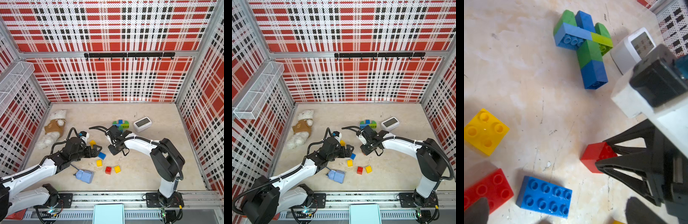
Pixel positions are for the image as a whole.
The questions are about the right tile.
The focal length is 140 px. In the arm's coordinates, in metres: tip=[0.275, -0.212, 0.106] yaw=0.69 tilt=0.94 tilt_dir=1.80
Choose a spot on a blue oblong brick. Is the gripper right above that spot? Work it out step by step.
Blue oblong brick: pixel (545, 196)
Spot straight below the gripper: (519, 194)
Offset right in the picture ≈ 0.029 m
Offset up in the picture ≈ -0.003 m
Picture right, in the arm's axes = (cos(yaw), sin(yaw)) = (cos(0.69), sin(0.69)) = (0.771, 0.637)
Picture up, in the arm's axes = (-sin(yaw), cos(yaw)) = (-0.637, 0.771)
Move = offset right × picture right + offset up × picture up = 0.029 × (0.771, 0.637) + (-0.003) × (-0.637, 0.771) = (0.024, 0.016) m
New position = tip + move = (0.275, -0.212) + (0.024, 0.016) = (0.299, -0.196) m
Length of the move = √(0.024² + 0.016²) = 0.029 m
Lined up (within 0.02 m)? 0.029 ≥ 0.02, so no
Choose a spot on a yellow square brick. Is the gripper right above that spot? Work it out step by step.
Yellow square brick: pixel (484, 131)
Spot straight below the gripper: (519, 194)
Offset right in the picture ≈ -0.046 m
Offset up in the picture ≈ 0.055 m
Picture right, in the arm's axes = (cos(yaw), sin(yaw)) = (cos(0.69), sin(0.69)) = (0.771, 0.637)
Picture up, in the arm's axes = (-sin(yaw), cos(yaw)) = (-0.637, 0.771)
Move = offset right × picture right + offset up × picture up = -0.046 × (0.771, 0.637) + 0.055 × (-0.637, 0.771) = (-0.071, 0.013) m
New position = tip + move = (0.275, -0.212) + (-0.071, 0.013) = (0.204, -0.199) m
Length of the move = √((-0.071)² + 0.013²) = 0.072 m
Lined up (within 0.02 m)? 0.072 ≥ 0.02, so no
